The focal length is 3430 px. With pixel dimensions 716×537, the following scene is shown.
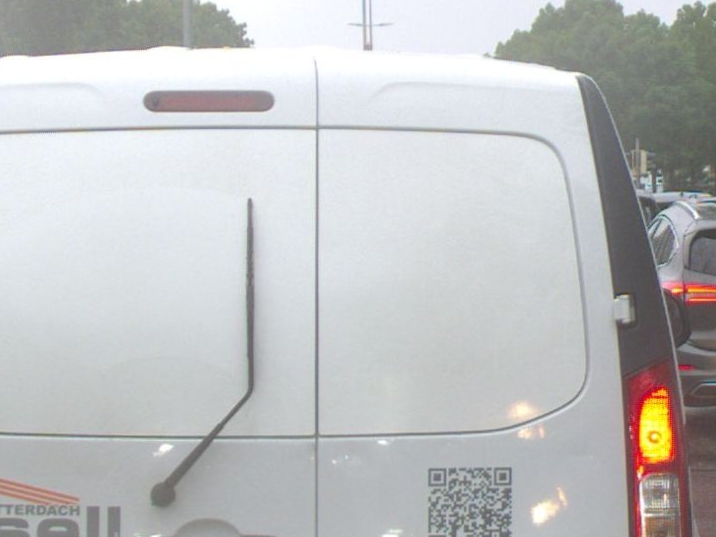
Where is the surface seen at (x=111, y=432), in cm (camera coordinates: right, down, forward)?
(-43, 29, 602)

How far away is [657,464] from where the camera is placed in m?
6.03

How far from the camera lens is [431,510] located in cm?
604

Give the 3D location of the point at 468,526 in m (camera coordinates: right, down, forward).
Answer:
(0.19, 0.45, 6.01)

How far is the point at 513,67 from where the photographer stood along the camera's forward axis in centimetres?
611

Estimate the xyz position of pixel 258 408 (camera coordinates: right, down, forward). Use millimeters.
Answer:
(-175, 245, 6041)

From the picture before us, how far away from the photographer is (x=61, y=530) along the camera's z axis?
6.02 metres

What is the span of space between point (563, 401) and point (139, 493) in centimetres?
76

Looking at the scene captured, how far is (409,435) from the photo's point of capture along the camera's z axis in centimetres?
602

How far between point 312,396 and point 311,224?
0.30 meters

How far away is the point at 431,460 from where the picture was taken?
6.02 meters

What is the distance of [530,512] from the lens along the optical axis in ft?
19.7

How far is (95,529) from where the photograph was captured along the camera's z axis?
19.8 feet

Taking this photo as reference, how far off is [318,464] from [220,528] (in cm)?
21

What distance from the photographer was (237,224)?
604 centimetres

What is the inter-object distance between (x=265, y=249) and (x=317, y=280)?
0.11 m
